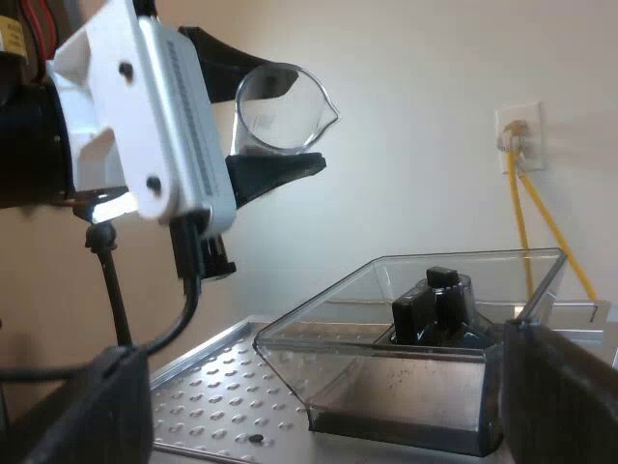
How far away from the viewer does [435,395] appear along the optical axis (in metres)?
0.277

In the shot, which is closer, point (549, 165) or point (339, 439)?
point (339, 439)

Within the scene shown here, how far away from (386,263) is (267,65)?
0.583 feet

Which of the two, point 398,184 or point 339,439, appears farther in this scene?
point 398,184

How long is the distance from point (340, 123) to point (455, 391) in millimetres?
983

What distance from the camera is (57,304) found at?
201.1 centimetres

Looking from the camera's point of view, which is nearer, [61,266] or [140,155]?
[140,155]

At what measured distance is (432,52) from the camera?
3.516ft

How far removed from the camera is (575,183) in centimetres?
98.3

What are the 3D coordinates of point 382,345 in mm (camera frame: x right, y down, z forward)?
(31, 49, 282)

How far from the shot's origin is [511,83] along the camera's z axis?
1009 mm

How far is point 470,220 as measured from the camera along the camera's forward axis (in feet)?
3.573

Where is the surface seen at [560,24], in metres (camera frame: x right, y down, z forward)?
(0.389, -0.350, 0.953)

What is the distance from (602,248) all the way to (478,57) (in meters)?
0.384

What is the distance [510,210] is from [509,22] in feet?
1.033

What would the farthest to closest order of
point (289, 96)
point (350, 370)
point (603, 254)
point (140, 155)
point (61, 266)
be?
1. point (61, 266)
2. point (603, 254)
3. point (289, 96)
4. point (350, 370)
5. point (140, 155)

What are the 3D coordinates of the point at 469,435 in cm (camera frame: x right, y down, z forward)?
(7.0, 8.9, 27.5)

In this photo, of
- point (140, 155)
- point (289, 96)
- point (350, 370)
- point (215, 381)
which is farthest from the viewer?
point (215, 381)

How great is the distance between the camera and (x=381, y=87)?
1.137 m

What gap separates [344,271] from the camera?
1265 mm

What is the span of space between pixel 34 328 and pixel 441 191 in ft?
5.446

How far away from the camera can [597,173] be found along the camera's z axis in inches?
37.93

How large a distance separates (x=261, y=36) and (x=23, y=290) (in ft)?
4.558
